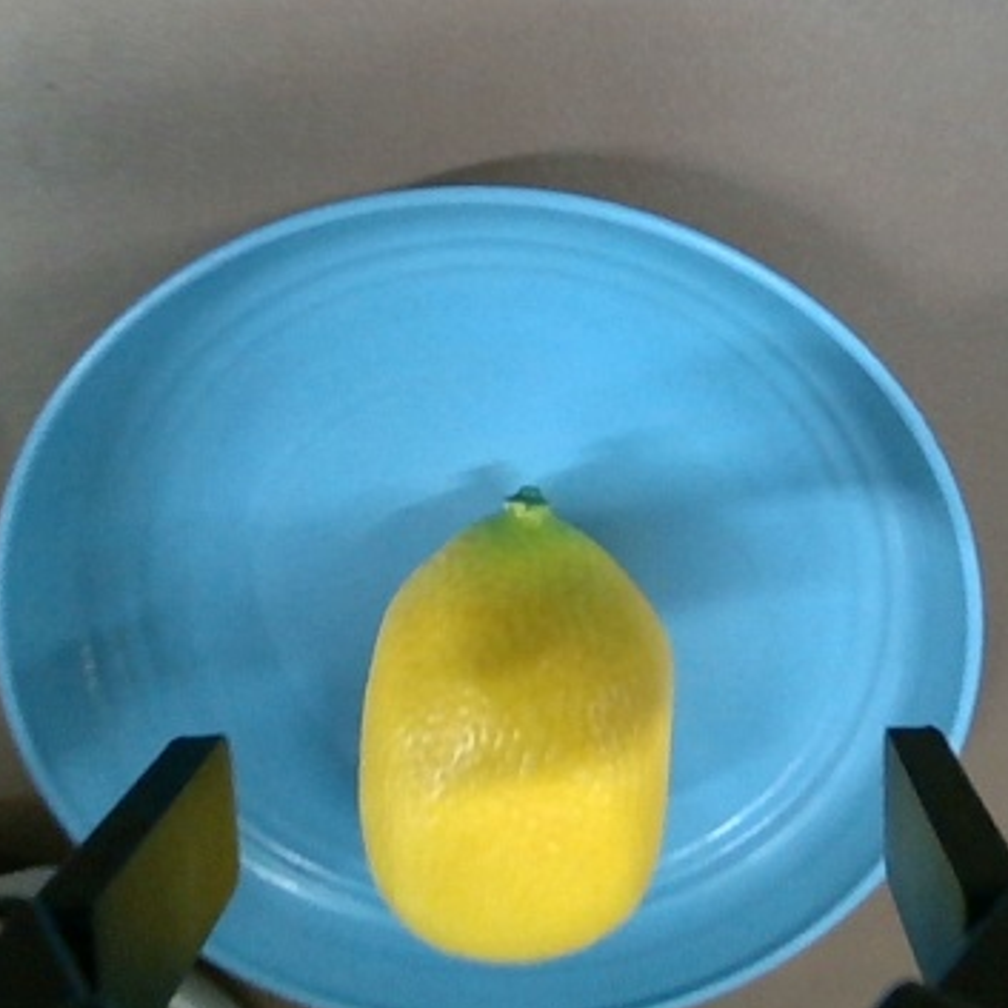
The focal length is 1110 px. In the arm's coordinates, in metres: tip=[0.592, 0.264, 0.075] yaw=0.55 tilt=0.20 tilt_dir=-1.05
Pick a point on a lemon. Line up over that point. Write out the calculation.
Lemon: at (518, 712)
Where the gripper would land: (572, 630)
Error right in the picture ≈ -0.009 m
Error up in the picture ≈ -0.009 m
Picture right, in the arm's axes = (cos(yaw), sin(yaw)) = (cos(0.55), sin(0.55)) = (0.853, 0.523)
Picture up, in the arm's axes = (-sin(yaw), cos(yaw)) = (-0.523, 0.853)
Move = error right × picture right + error up × picture up = -0.009 × (0.853, 0.523) + (-0.009) × (-0.523, 0.853) = (-0.003, -0.012) m
Goal = tip + move = (0.592, 0.264) + (-0.003, -0.012) = (0.589, 0.252) m
Distance to move = √((-0.003)² + (-0.012)²) = 0.012 m
Lined up before the move (within 0.02 m)? 0.012 < 0.02, so yes
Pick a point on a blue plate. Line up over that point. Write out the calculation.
Blue plate: at (338, 389)
Where the gripper would land: (572, 630)
Error right in the picture ≈ -0.048 m
Error up in the picture ≈ 0.031 m
Picture right, in the arm's axes = (cos(yaw), sin(yaw)) = (cos(0.55), sin(0.55)) = (0.853, 0.523)
Picture up, in the arm's axes = (-sin(yaw), cos(yaw)) = (-0.523, 0.853)
Move = error right × picture right + error up × picture up = -0.048 × (0.853, 0.523) + 0.031 × (-0.523, 0.853) = (-0.057, 0.001) m
Goal = tip + move = (0.592, 0.264) + (-0.057, 0.001) = (0.535, 0.265) m
Distance to move = √((-0.057)² + 0.001²) = 0.057 m
Lined up before the move (within 0.02 m)? 0.057 ≥ 0.02, so no
